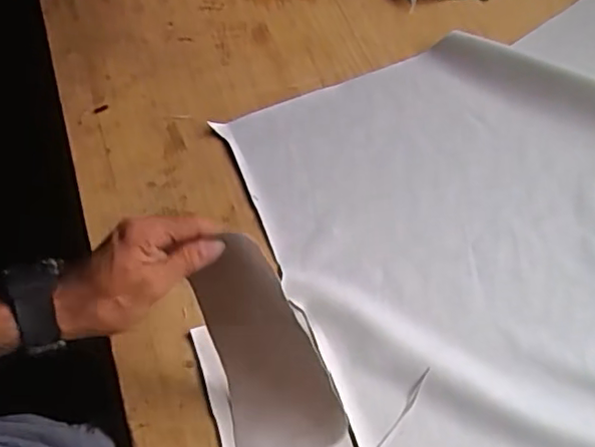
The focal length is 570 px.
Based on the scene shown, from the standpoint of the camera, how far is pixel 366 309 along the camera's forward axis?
580mm

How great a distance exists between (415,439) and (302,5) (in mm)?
602

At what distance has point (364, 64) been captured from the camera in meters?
0.777

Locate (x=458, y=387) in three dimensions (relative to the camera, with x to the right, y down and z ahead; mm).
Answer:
(156, 158, 539)

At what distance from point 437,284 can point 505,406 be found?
0.446 ft

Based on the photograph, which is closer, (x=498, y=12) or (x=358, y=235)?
(x=358, y=235)

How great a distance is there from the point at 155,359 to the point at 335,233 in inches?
8.84

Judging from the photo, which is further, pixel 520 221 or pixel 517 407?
pixel 520 221

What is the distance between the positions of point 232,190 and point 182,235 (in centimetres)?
20.0

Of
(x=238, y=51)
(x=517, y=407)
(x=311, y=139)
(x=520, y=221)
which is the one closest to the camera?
(x=517, y=407)

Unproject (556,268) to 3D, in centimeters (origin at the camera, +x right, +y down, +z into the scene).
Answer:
(28.1, 4.8, 59.0)

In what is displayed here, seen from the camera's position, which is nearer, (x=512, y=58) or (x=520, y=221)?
(x=520, y=221)

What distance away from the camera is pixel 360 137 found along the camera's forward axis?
27.34 inches

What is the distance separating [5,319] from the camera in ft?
1.398

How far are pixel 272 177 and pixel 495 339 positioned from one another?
30.6 cm

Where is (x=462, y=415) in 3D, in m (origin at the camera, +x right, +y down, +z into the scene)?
(0.157, 0.181, 0.528)

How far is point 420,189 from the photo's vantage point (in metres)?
0.659

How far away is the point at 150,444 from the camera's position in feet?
1.795

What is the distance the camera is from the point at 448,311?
1.878 feet

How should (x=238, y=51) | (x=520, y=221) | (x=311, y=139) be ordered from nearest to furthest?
1. (x=520, y=221)
2. (x=311, y=139)
3. (x=238, y=51)

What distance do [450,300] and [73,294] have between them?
13.86 inches

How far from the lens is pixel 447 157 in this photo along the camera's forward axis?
0.676 meters

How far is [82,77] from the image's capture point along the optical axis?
2.485ft
